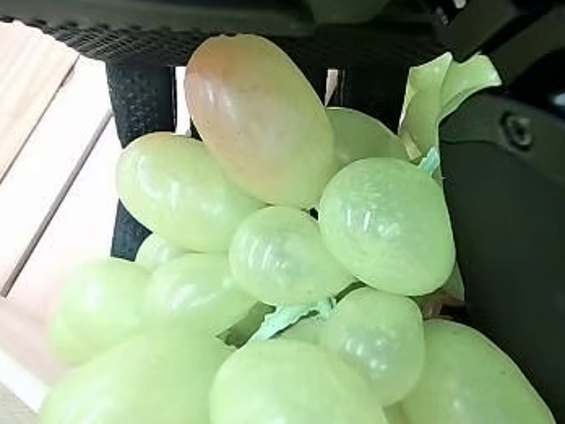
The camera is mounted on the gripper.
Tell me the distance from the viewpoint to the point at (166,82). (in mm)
109 millimetres
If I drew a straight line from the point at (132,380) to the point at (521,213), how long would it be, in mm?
61 millimetres
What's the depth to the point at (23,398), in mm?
112 millimetres
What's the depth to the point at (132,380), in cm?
7.4 centimetres
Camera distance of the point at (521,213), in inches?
2.7 inches
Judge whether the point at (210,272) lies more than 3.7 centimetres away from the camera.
Yes
